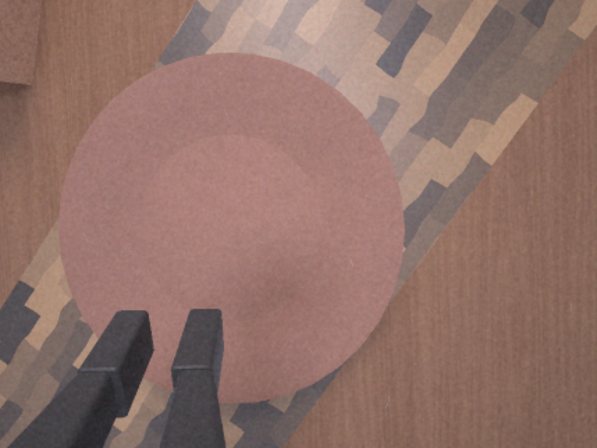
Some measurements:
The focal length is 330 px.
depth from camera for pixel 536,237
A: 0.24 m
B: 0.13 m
A
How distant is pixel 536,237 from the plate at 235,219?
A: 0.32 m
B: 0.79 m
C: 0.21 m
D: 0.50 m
C
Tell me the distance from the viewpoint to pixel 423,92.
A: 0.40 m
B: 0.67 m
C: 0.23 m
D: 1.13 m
C
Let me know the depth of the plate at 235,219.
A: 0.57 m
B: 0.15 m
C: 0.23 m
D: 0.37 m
C
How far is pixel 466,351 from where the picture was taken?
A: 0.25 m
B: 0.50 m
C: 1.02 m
A
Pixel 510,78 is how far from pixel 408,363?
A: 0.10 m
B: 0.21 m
B
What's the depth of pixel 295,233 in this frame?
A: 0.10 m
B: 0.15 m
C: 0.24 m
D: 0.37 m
C
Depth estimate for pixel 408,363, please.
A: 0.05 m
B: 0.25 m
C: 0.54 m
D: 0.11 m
B
